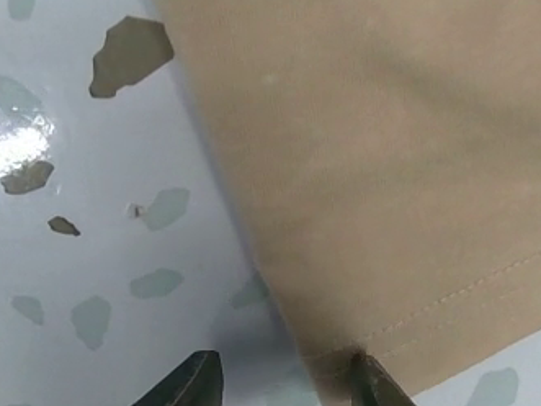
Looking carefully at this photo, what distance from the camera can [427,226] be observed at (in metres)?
0.145

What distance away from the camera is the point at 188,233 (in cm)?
13.9

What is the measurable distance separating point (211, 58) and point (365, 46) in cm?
2.9

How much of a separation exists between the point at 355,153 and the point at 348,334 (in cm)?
4.8

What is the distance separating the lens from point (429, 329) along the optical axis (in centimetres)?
15.7

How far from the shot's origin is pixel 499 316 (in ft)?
0.522

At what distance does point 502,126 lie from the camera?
0.446 feet

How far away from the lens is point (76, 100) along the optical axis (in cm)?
12.4

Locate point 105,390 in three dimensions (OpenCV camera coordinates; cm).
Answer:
(-4.0, 4.5, 15.4)

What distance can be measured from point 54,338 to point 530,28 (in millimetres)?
122

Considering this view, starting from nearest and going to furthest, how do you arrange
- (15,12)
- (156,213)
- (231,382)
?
(15,12) < (156,213) < (231,382)

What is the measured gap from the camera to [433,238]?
0.146m

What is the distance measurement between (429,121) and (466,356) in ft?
0.220

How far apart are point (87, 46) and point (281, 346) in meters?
0.081

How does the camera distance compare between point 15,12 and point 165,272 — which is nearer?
point 15,12

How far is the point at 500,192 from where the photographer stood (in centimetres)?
14.4

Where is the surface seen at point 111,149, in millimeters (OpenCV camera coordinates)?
(-31, -10, 129)

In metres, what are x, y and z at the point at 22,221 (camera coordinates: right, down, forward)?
(-0.050, 0.004, 0.133)

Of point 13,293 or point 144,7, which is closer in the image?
point 144,7

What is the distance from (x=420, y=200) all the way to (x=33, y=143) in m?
0.081

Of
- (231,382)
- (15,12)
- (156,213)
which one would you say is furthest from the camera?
(231,382)

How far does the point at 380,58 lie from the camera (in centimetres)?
12.6
